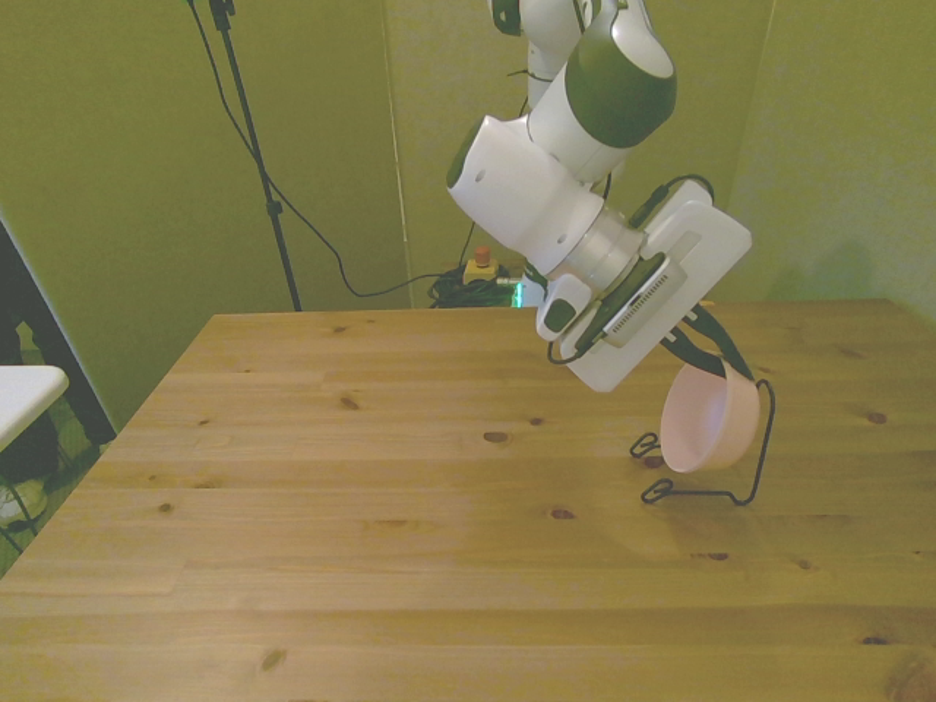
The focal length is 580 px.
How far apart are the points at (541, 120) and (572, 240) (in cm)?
12.0
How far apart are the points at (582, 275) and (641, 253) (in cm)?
5.9
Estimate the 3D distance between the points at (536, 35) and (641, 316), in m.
0.36
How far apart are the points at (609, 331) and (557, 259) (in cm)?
9.2
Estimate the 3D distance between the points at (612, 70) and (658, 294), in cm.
19.2
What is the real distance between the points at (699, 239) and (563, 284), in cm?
12.2
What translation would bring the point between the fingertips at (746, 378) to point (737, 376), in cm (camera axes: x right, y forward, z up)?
-1.3, -1.0, 0.2
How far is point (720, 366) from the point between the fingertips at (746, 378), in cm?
3.5
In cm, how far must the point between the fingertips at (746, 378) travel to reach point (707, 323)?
7.4
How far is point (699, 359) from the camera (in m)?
0.55
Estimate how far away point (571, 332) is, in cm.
53.8
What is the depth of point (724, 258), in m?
0.50
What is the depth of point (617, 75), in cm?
45.5
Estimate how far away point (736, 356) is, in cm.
54.1
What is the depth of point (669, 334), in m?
0.54
